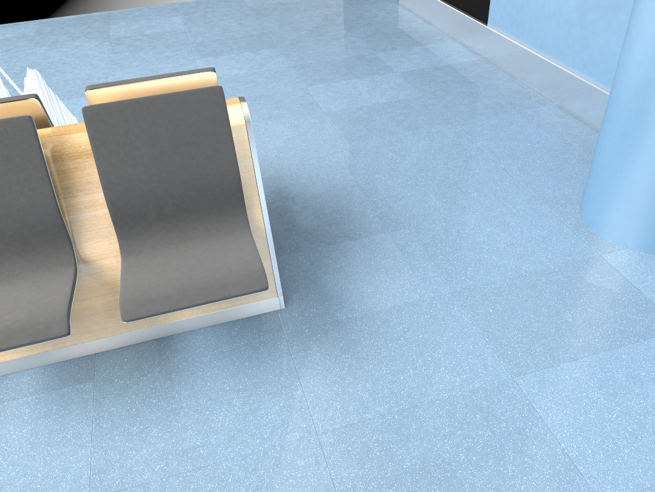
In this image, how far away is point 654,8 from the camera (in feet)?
6.96

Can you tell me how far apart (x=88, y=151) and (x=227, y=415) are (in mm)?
1066

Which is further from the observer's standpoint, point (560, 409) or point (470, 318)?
point (470, 318)

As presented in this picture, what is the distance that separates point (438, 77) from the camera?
4.35 metres

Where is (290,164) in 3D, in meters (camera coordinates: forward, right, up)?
(3.39, -0.22, 0.49)

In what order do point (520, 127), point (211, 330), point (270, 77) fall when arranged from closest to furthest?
point (211, 330) → point (520, 127) → point (270, 77)

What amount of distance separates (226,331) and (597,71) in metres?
2.76

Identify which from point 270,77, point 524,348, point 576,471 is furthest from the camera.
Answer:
point 270,77

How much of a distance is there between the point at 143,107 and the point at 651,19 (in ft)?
6.28

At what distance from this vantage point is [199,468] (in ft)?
6.00

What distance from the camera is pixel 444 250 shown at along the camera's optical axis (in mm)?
2663

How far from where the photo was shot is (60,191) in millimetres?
2061

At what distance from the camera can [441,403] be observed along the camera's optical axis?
78.0 inches

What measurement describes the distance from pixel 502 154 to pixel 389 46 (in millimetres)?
2070

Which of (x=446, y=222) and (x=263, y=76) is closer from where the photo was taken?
(x=446, y=222)

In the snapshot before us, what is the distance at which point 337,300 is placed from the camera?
2427 mm

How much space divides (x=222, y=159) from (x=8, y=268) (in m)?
0.86

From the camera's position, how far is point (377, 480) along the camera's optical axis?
1768mm

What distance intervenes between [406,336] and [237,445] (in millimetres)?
768

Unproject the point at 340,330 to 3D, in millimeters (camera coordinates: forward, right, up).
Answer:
(2285, 53, -339)

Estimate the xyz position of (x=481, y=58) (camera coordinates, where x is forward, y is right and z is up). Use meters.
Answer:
(4.62, 1.26, 1.52)

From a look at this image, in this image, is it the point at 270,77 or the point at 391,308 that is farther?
the point at 270,77

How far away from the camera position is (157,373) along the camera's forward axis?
2153mm
